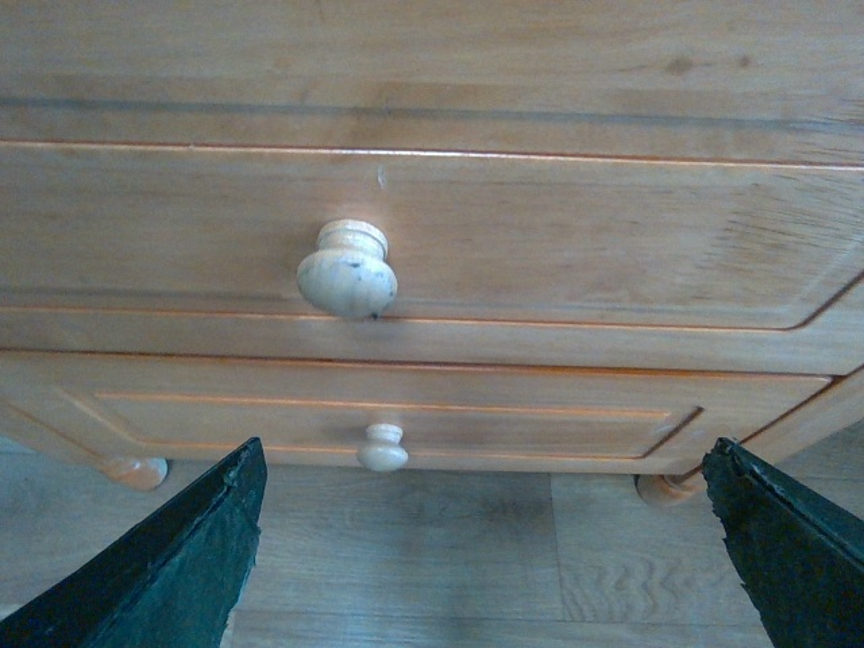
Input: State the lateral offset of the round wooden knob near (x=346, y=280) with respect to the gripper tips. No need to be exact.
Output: Left by 3 centimetres
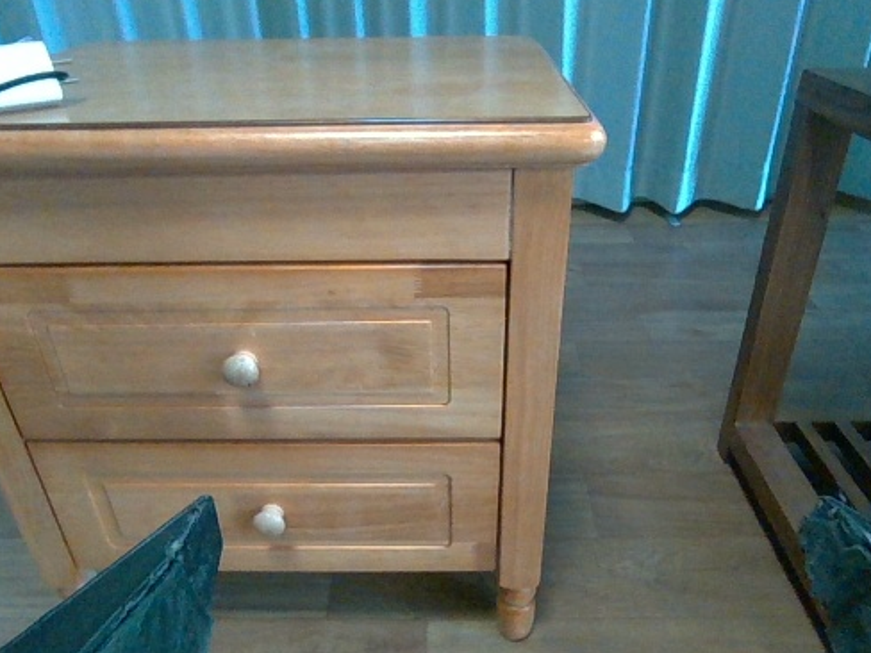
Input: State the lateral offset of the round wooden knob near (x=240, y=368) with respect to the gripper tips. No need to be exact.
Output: Left by 15 centimetres
